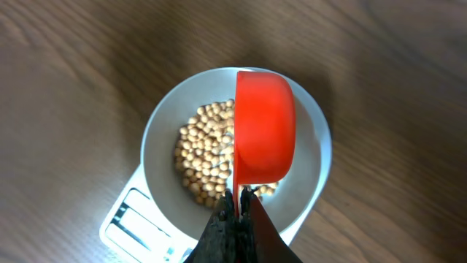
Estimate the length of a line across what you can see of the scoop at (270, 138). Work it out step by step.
True size ~ 2.6 cm
Opposite edges: (235, 138), (295, 139)
Apparent size = sqrt((295 - 235)**2 + (139 - 138)**2) = 60 px
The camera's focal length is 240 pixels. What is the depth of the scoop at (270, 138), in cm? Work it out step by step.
Depth = focal length * true size / apparent size = 240 * 2.6 / 60 = 10.4 cm
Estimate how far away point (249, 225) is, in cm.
7.2
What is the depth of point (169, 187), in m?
0.176
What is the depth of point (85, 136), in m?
0.253
